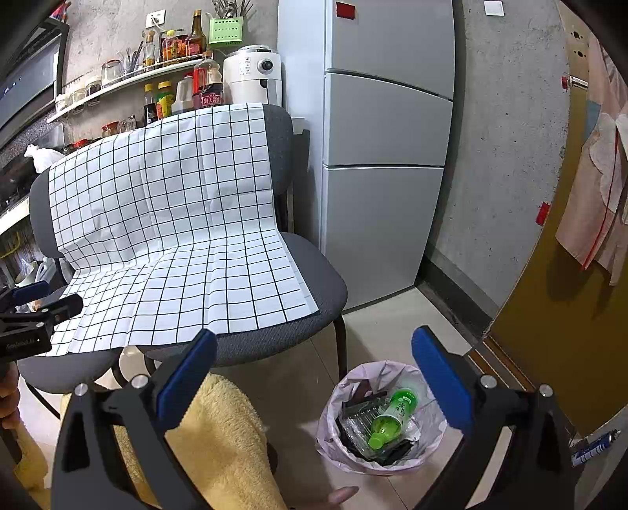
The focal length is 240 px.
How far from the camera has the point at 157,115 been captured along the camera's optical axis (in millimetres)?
672

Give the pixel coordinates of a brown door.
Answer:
(569, 333)

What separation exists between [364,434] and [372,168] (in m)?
0.674

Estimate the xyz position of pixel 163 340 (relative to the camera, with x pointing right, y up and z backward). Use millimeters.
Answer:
(-241, -122, -322)

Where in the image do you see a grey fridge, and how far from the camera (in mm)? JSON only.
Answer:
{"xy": [385, 157], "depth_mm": 646}

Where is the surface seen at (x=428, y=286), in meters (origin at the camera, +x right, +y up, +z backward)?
(0.567, -0.108, -1.094)

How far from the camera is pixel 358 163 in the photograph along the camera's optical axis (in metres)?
0.625

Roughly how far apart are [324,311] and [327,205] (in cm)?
36.4

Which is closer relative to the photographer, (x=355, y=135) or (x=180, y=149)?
(x=180, y=149)

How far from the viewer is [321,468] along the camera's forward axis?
0.505 m

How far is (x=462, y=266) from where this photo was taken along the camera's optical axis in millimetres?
889

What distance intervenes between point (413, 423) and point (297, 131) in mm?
871

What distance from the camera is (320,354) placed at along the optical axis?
0.838m

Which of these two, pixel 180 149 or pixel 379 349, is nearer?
pixel 180 149

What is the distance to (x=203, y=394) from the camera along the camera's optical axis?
0.281 m

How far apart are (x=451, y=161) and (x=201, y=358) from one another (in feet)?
3.403

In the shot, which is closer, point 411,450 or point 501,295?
point 411,450

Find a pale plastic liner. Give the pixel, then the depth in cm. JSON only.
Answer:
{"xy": [333, 427], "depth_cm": 39.1}

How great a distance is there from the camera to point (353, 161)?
24.19 inches

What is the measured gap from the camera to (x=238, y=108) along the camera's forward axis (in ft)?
1.663

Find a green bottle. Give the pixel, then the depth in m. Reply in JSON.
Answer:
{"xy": [389, 417], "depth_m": 0.401}
